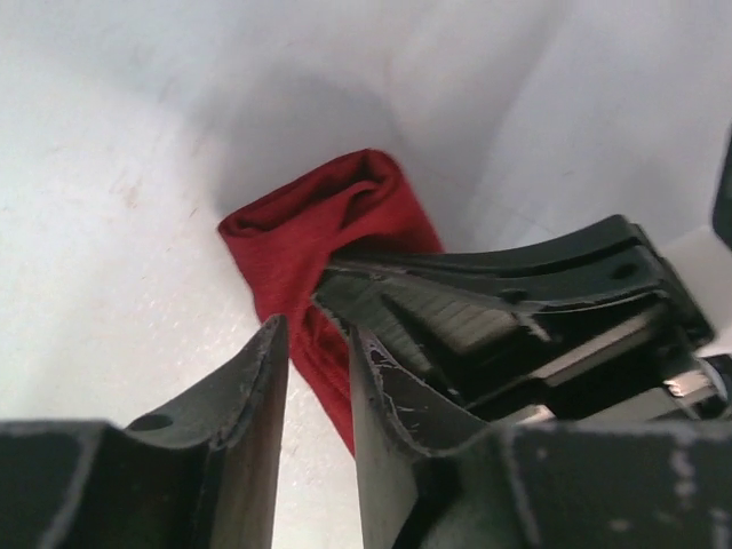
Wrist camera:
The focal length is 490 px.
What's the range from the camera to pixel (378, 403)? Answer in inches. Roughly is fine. 3 in.
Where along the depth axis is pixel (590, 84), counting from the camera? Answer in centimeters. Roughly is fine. 23 cm.
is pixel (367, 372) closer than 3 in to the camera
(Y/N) N.
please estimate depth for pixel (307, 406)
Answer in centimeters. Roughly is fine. 25 cm.
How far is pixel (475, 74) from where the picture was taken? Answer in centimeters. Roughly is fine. 20 cm.
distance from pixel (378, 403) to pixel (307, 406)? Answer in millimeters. 177 mm.
